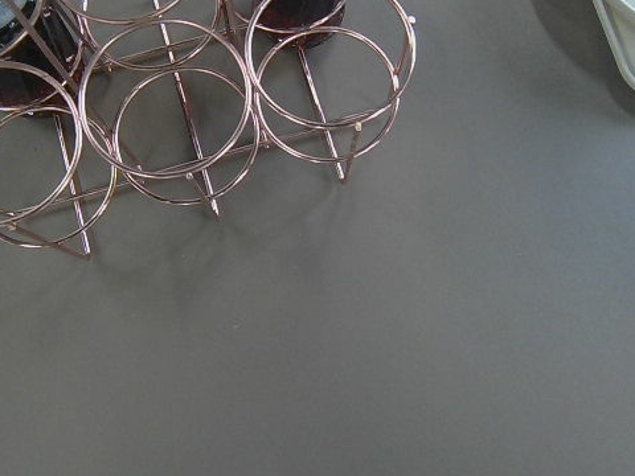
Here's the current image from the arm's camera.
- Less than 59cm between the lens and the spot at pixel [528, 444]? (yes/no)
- Yes
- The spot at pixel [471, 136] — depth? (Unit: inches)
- About 16.8in
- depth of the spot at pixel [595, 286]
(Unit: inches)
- About 16.2in
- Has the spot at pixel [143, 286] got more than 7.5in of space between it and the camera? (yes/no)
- Yes
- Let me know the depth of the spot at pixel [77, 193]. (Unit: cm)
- About 41.4cm
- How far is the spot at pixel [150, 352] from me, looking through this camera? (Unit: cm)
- About 39.7cm
